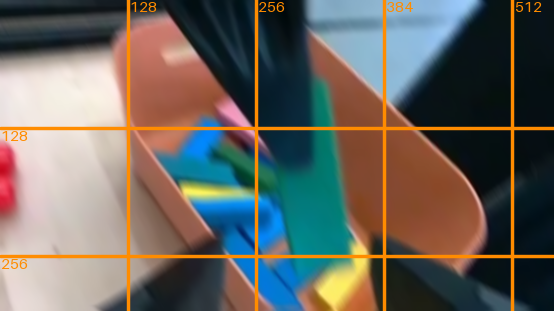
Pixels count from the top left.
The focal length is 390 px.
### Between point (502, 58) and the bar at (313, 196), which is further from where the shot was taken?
Point (502, 58)

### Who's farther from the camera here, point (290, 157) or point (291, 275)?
Point (291, 275)

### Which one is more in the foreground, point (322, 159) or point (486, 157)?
Point (322, 159)

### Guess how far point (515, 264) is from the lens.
1287 mm

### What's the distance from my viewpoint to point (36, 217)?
295 mm

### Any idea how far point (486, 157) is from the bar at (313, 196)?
1293 mm

